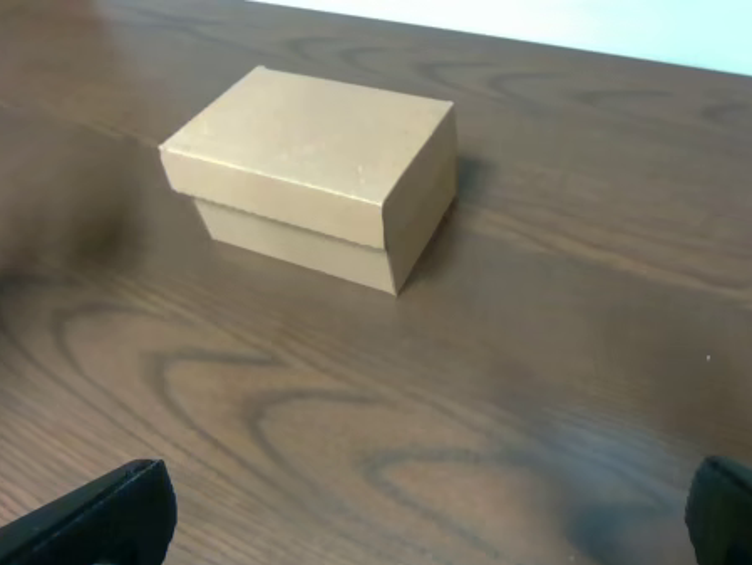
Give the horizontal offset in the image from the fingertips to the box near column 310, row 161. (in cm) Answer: left: 8.8 cm
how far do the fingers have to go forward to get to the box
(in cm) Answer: 33.2 cm
